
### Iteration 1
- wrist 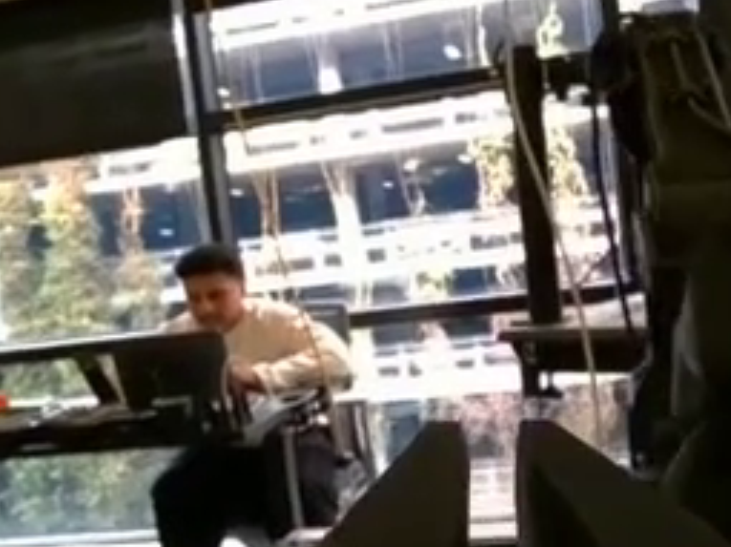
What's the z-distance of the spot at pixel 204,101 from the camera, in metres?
About 3.42 m


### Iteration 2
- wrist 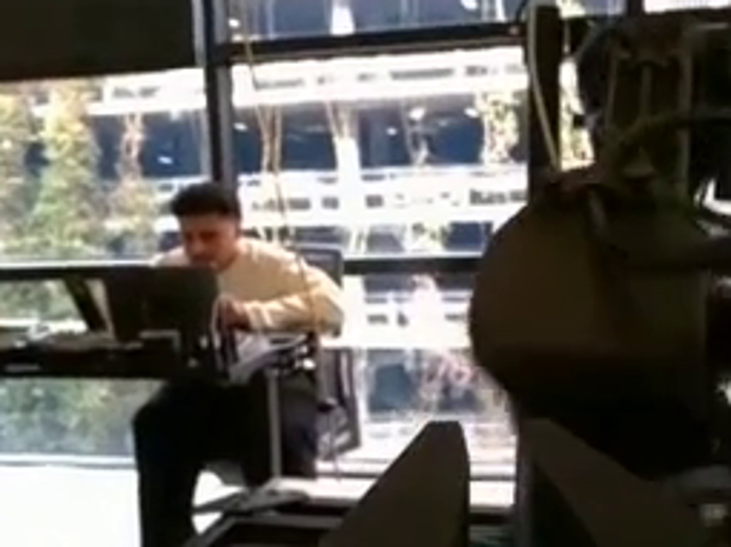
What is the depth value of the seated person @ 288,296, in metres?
About 2.53 m


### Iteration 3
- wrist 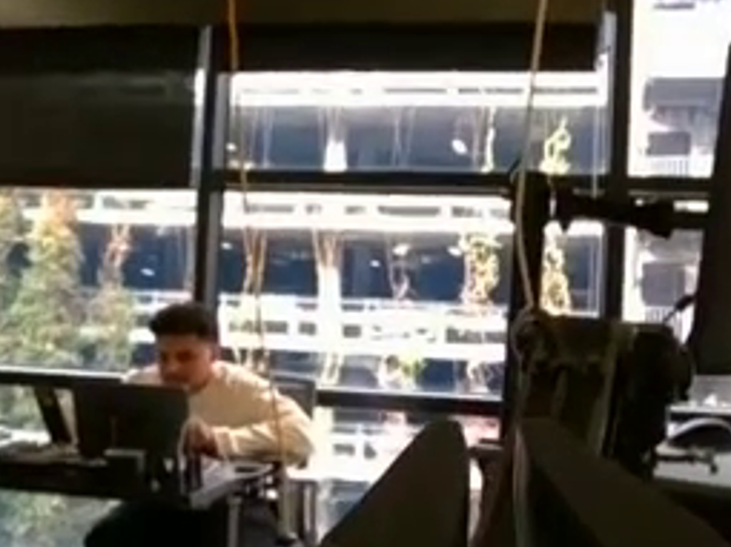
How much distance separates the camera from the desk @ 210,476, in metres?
About 2.24 m

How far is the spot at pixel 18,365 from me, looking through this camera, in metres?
About 3.53 m

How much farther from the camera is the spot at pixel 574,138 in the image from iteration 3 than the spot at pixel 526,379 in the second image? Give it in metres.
3.00 m

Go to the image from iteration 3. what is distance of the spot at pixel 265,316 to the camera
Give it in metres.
About 3.42 m

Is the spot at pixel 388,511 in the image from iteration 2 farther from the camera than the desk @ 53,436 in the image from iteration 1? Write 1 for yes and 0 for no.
0

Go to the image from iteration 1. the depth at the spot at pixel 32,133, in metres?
About 3.51 m

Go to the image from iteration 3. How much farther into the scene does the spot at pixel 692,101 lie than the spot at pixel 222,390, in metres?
About 0.71 m

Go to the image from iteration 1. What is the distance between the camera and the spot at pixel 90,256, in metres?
About 3.53 m

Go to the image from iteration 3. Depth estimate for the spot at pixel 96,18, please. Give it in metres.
About 3.46 m

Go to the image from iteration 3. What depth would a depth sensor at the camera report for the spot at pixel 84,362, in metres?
About 3.49 m

